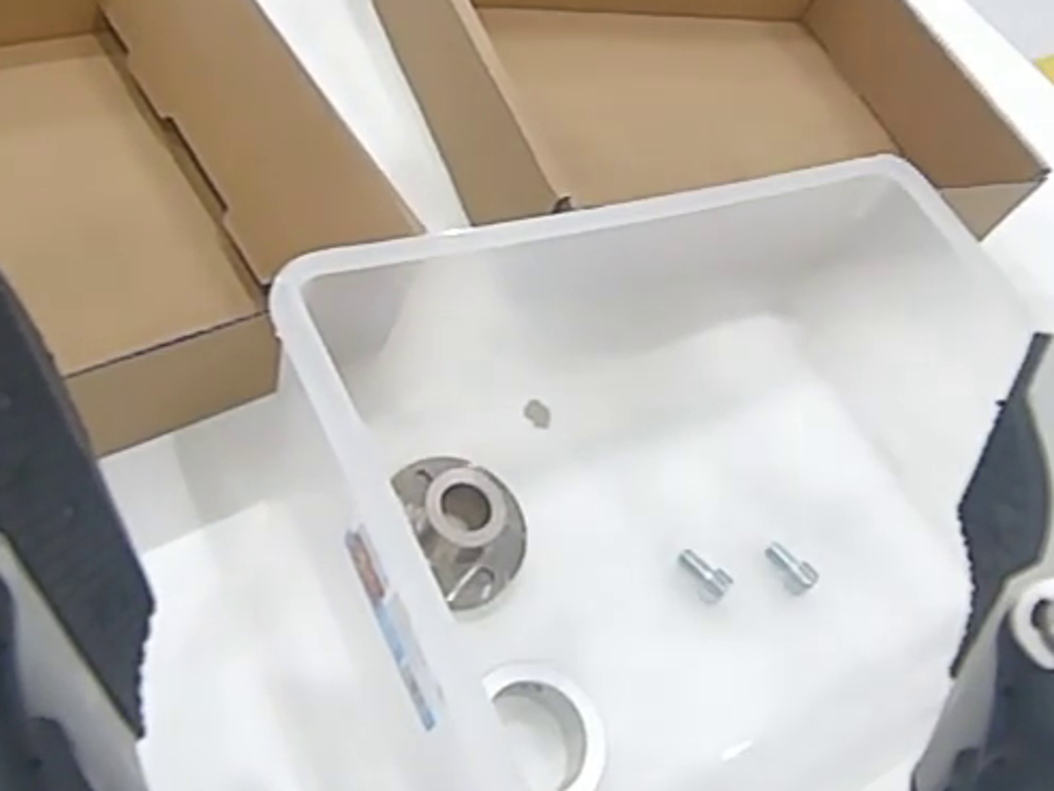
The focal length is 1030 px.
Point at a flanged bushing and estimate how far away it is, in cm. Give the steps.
Pixel: (465, 524)
Endpoints: (438, 458), (500, 594)
Span in pixels = sqrt((500 - 438)^2 + (594 - 458)^2) = 149 px
Actual span ≈ 5.4 cm
Depth = focal length * actual span / span in pixels = 1030 * 5.4 / 149 = 37.3 cm
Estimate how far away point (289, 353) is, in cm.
29.3
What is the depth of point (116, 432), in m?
0.35
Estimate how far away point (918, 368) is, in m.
0.46
